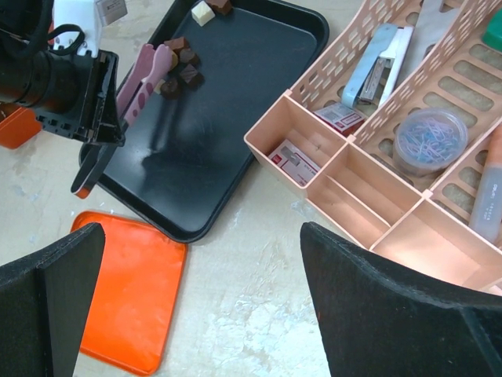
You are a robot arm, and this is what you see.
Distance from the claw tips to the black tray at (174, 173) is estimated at 33.1 centimeters.
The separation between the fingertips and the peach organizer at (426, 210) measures 25.3 centimeters.
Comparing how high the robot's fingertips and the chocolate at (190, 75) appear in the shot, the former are lower.
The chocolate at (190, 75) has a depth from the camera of 48.2 centimeters.
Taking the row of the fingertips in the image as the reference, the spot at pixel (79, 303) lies below it.
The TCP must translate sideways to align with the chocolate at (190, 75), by 1.9 centimeters to the left.
